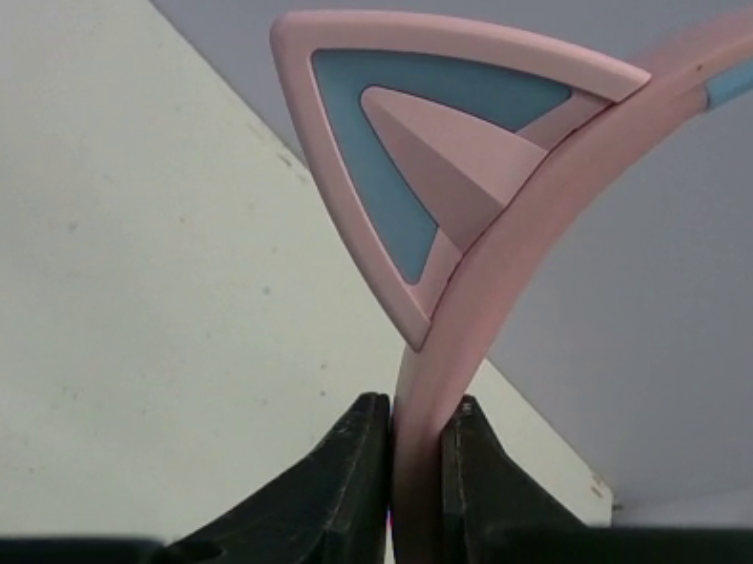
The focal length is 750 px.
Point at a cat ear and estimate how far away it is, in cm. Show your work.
Location: (425, 117)
Endpoints: (299, 13), (513, 196)
Span in the image = sqrt((513 - 299)**2 + (196 - 13)**2) = 282 px
Physical span ~ 4.1 cm
Depth = focal length * physical span / span in the image = 750 * 4.1 / 282 = 10.9 cm
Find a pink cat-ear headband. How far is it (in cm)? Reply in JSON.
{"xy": [459, 138], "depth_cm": 11.2}
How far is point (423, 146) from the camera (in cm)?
11.2
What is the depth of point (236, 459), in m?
0.60
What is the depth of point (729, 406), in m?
0.92
